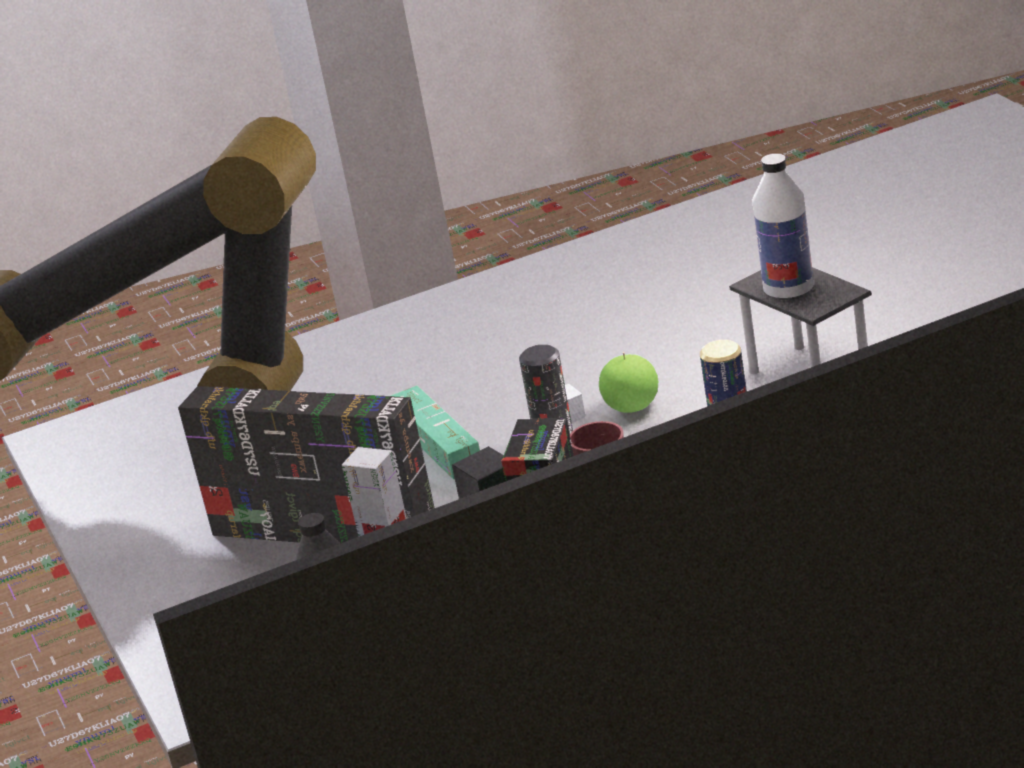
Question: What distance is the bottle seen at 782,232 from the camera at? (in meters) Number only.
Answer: 3.00

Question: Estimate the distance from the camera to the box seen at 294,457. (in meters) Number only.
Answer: 2.90

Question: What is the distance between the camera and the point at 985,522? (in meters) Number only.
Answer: 2.56

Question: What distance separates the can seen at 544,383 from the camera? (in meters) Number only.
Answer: 3.01

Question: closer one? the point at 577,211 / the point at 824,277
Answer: point at 824,277

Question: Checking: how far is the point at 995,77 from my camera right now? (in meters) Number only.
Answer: 5.76

